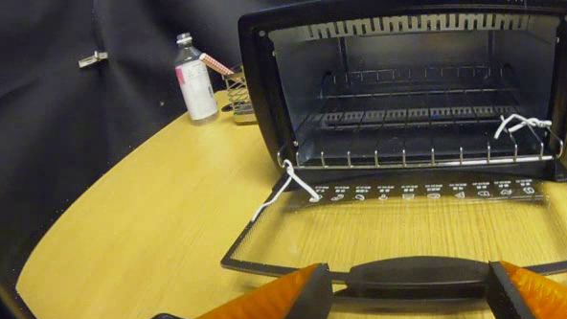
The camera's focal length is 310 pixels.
Q1. How far is the small bottle at (196, 79) from me, looking through this camera?
A1. Approx. 57.9 centimeters.

Q2. Estimate how far from the lens the wooden table at (148, 216) is.
A2. Approx. 36.6 centimeters.

Q3. What distance is the spot at pixel (551, 117) from the camera at?
A3. Approx. 18.7 centimeters.

Q4. What is the distance between the camera and the spot at pixel (199, 168)?
A4. Approx. 44.4 centimeters.

Q5. From this vantage point, how far off is the spot at pixel (157, 63)?
A5. Approx. 84.9 centimeters.

Q6. How much distance separates the camera from the spot at pixel (492, 182)?
A6. Approx. 23.2 centimeters.

